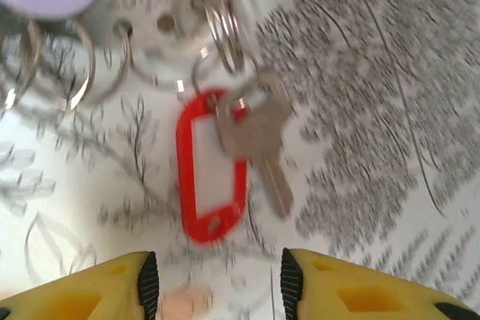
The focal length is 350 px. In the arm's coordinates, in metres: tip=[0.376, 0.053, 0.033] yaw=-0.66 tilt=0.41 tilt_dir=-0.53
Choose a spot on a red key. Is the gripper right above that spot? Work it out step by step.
Red key: pixel (211, 226)
Spot straight below the gripper: (198, 231)
Error right in the picture ≈ 0.004 m
Error up in the picture ≈ 0.001 m
Picture right, in the arm's axes = (cos(yaw), sin(yaw)) = (cos(-0.66), sin(-0.66)) = (0.790, -0.613)
Picture up, in the arm's axes = (-sin(yaw), cos(yaw)) = (0.613, 0.790)
Move = error right * picture right + error up * picture up = 0.004 * (0.790, -0.613) + 0.001 * (0.613, 0.790) = (0.004, -0.002) m
Goal = tip + move = (0.376, 0.053) + (0.004, -0.002) = (0.380, 0.051) m
Distance to move = sqrt(0.004^2 + (-0.002)^2) = 0.004 m
Lined up (within 0.02 m)? 0.004 < 0.02, so yes
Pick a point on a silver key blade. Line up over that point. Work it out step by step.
Silver key blade: pixel (276, 182)
Spot straight below the gripper: (198, 231)
Error right in the picture ≈ 0.028 m
Error up in the picture ≈ 0.010 m
Picture right, in the arm's axes = (cos(yaw), sin(yaw)) = (cos(-0.66), sin(-0.66)) = (0.790, -0.613)
Picture up, in the arm's axes = (-sin(yaw), cos(yaw)) = (0.613, 0.790)
Move = error right * picture right + error up * picture up = 0.028 * (0.790, -0.613) + 0.010 * (0.613, 0.790) = (0.028, -0.009) m
Goal = tip + move = (0.376, 0.053) + (0.028, -0.009) = (0.404, 0.044) m
Distance to move = sqrt(0.028^2 + (-0.009)^2) = 0.029 m
Already lined up (within 0.02 m)? 0.029 >= 0.02, so no
